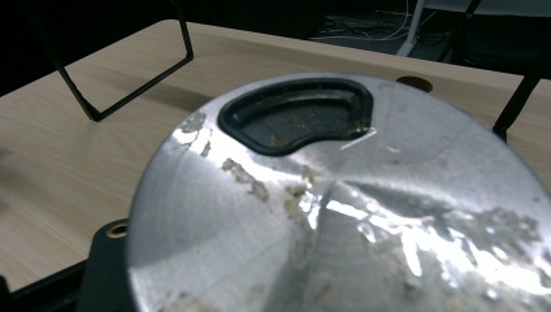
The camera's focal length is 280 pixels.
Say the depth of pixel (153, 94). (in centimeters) 41.1 cm
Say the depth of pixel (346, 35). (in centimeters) 202.5 cm
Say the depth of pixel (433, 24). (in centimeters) 185.6 cm
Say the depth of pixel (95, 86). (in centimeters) 43.5 cm
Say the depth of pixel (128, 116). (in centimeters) 37.3 cm
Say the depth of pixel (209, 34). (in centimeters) 56.4 cm
